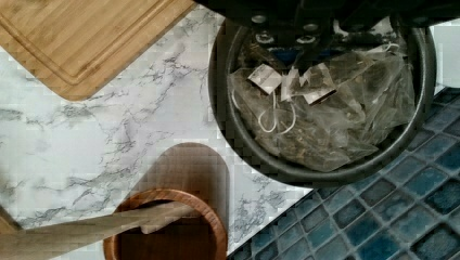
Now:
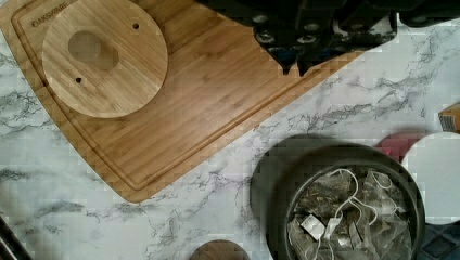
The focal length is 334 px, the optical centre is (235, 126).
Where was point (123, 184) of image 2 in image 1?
[56, 79]
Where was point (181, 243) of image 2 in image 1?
[142, 149]
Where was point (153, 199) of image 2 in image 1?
[100, 99]
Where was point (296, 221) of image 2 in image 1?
[242, 74]
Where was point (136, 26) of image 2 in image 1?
out of view
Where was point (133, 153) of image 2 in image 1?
[63, 38]
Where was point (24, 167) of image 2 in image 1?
out of view
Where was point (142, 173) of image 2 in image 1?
[77, 64]
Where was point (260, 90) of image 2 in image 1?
out of view
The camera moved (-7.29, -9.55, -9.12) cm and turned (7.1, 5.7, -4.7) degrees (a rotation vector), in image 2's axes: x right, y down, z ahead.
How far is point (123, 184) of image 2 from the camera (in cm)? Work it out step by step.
Match in image 1: (56, 79)
Lens distortion: small
Corrected for the turn = (56, 79) rotated by (-7.1, -5.7, 4.7) degrees = (16, 103)
Disparity in x = 16 - 123 = -107 px
Pixels from centre = 16 - 235 = -219 px
Depth = (focal length * move right - pixels from centre * move ahead) / disparity = (334 * (-7.29) - (-219) * (-9.12)) / (-107) = (-2434.86 - 1997.28) / (-107) = -4432.14 / (-107) = 41.4 cm
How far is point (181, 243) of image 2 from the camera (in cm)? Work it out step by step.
Match in image 1: (142, 149)
Lens distortion: small
Corrected for the turn = (142, 149) rotated by (-7.1, -5.7, 4.7) degrees = (100, 183)
Disparity in x = 100 - 181 = -81 px
Pixels from centre = 100 - 235 = -135 px
Depth = (focal length * move right - pixels from centre * move ahead) / disparity = (334 * (-7.29) - (-135) * (-9.12)) / (-81) = (-2434.86 - 1231.2) / (-81) = -3666.06 / (-81) = 45.3 cm
